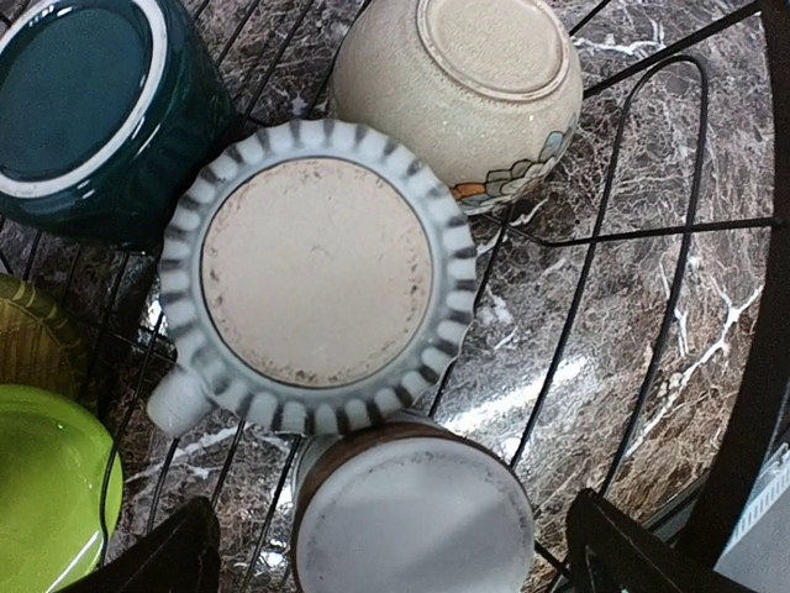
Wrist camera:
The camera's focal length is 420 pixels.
To make the striped mug seen at (319, 272) bump the dark teal mug seen at (87, 111) by a sideways shove, should the shove go rightward or leftward, as the camera sees it?
Answer:
leftward
Taking min over x of the image's centre point and the dark teal mug seen at (87, 111), which would be picked, the object or the centre?
Answer:
the object
Sorting the image centre and the lime green plate seen at (43, 494) by x ascending, which comes first, the centre or the object?
Answer:
the object
If the image were rotated by two quarter turns, would the lime green plate seen at (43, 494) sit on the right or left?
Answer:
right
